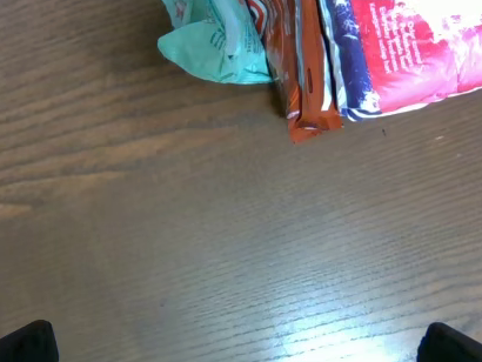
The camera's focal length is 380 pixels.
Should the hand be moved left or right to match up with the teal packet?
left
What's the camera depth reading for the teal packet in mm?
224
